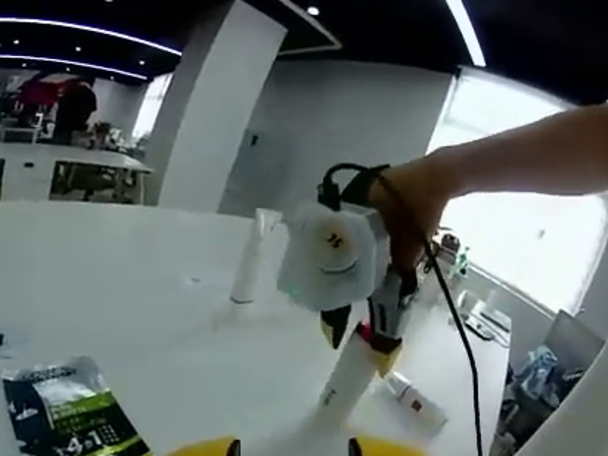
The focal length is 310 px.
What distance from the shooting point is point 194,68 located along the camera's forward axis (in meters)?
2.516

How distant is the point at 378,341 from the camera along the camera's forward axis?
0.899ft

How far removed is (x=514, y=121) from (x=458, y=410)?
264.9 cm

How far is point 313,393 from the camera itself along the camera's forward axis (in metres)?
0.367

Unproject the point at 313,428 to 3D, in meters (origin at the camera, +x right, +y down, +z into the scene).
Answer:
(0.013, 0.225, 0.300)

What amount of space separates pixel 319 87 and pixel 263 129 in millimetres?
878

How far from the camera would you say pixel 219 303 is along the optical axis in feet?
1.711

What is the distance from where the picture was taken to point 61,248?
1.613 ft

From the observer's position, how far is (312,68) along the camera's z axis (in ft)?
11.337

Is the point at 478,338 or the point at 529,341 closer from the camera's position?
the point at 478,338

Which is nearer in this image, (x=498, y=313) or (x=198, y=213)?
(x=198, y=213)

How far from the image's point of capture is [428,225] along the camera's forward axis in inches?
9.71

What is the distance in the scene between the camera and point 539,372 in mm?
1103

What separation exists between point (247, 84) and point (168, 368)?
2.954 m

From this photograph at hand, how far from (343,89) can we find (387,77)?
510 mm

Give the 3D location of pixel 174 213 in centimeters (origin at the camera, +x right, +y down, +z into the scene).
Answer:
(-45.3, -6.7, 104.4)

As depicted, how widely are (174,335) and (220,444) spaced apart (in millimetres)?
337

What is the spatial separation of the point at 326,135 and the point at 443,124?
1.201 m

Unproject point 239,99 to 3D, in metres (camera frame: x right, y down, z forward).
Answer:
(-0.590, -1.266, 2.799)

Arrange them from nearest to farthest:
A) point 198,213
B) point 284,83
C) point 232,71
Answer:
1. point 198,213
2. point 232,71
3. point 284,83

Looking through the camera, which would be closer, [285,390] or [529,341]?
[285,390]

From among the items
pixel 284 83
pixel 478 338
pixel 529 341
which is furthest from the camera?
pixel 284 83

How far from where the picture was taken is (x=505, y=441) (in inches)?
49.53
